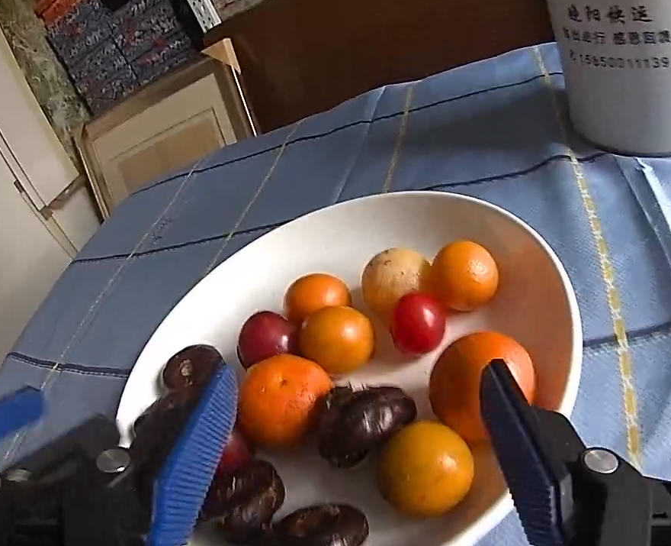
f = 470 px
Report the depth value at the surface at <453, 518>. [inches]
6.0in
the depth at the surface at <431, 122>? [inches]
17.6in
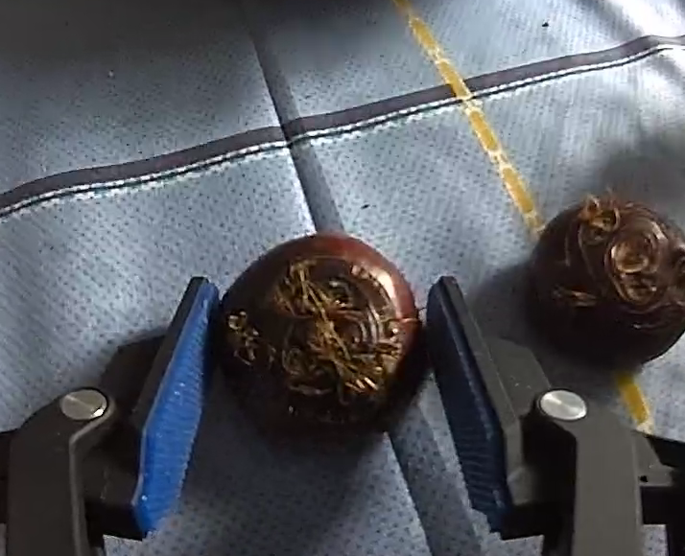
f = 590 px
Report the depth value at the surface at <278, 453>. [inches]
4.7in
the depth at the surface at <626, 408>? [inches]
4.9in
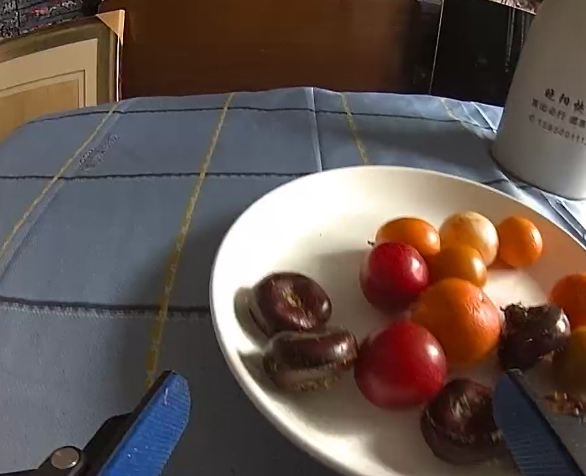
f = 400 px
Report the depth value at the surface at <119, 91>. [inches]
38.8in
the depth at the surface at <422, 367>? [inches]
6.0in
